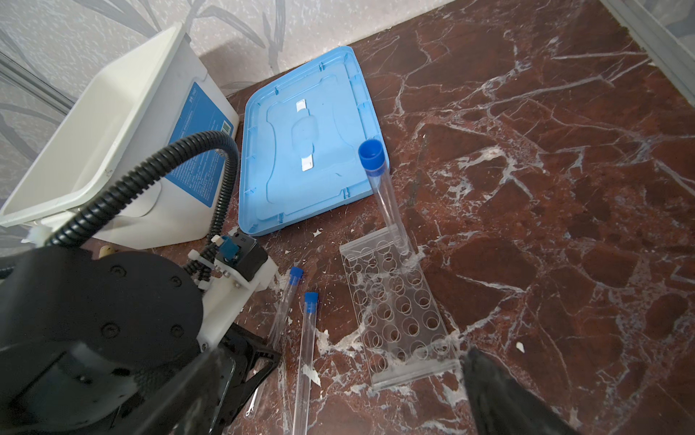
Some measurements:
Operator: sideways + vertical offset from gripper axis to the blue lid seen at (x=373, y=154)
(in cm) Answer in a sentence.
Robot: The end effector points straight at the blue lid seen at (x=373, y=154) after shifting 2.4 cm to the right and 5.2 cm up.
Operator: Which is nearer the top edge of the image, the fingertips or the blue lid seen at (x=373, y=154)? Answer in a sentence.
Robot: The blue lid seen at (x=373, y=154) is closer to the top edge than the fingertips.
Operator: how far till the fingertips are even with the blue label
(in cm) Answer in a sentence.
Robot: The forward distance from the fingertips along the gripper's axis to the blue label is 33.0 cm.
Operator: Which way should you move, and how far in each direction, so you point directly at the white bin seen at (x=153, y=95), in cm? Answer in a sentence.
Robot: The in-plane displacement between the gripper axis and the white bin amounts to 25.2 cm to the left and 7.8 cm up.
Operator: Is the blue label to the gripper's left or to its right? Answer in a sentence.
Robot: Aligning the TCP with the blue label requires a shift to the left.
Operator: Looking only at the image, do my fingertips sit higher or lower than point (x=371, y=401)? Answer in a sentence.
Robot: In the image, the fingertips appear higher than point (x=371, y=401).
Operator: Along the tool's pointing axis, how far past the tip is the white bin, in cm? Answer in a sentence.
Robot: In the pointing direction, the distance still to close between the jaws and the white bin is 31.7 cm.
